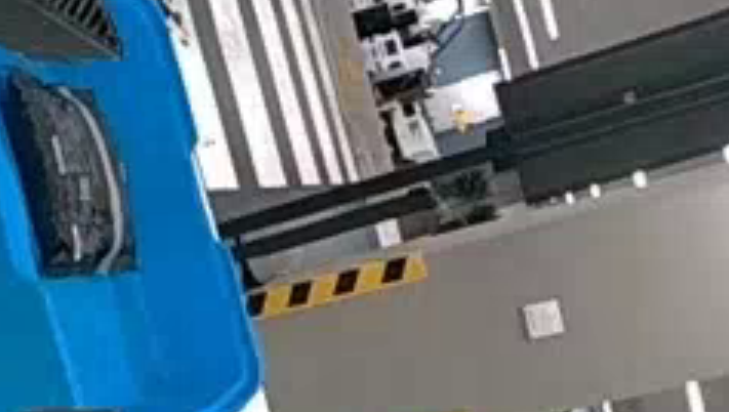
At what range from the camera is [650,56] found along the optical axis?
172.2cm

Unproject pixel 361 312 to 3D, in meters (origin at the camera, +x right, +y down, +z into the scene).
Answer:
(-0.013, 0.405, 2.531)

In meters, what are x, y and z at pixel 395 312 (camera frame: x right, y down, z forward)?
(0.115, 0.402, 2.512)

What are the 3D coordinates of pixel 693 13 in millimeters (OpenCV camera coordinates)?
(2086, -1220, 4275)

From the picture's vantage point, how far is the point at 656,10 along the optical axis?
15.991 ft

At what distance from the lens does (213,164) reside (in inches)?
113.34

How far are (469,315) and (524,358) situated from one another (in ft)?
0.84

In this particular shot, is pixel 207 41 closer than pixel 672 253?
No

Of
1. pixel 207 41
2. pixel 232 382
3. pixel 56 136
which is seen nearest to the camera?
pixel 56 136

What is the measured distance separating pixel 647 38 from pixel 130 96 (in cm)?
158.1

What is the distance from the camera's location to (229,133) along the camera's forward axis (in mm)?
3137

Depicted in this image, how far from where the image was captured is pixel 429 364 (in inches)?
98.30

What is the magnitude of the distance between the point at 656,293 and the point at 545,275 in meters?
0.39

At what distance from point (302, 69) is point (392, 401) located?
3.29 metres

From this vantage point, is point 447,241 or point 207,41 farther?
point 207,41

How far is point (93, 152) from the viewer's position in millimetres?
445

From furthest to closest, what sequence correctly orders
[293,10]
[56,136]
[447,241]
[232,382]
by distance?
[293,10]
[447,241]
[232,382]
[56,136]

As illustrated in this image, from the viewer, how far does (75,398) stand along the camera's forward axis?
31.2 cm

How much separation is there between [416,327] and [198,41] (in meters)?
1.60

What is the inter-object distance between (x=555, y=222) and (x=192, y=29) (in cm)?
175.1

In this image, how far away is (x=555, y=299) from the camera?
7.950 ft

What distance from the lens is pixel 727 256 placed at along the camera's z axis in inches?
91.72

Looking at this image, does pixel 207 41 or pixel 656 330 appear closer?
pixel 656 330
